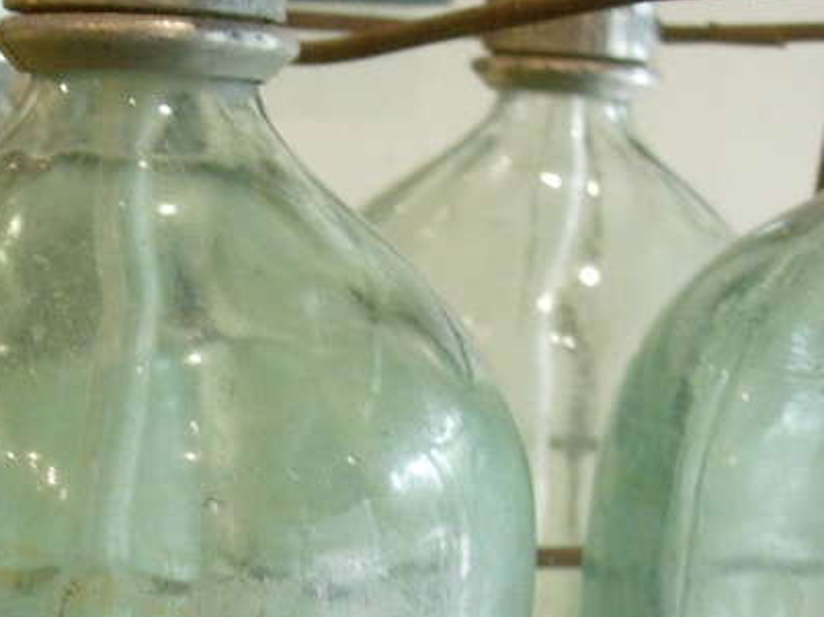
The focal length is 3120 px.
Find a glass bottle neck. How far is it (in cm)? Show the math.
Location: (144, 117)
Opposite edges: (19, 111), (271, 124)
Size in the image = √((271 − 19)² + (124 − 111)²) = 252 px
Real size ≈ 3.5 cm
Distance = focal length × real size / size in the image = 3120 × 3.5 / 252 = 43.3 cm
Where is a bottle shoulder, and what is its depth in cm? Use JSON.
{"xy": [132, 355], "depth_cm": 42.3}
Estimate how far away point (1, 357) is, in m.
0.425
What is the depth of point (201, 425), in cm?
42.3
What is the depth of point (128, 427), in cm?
42.2
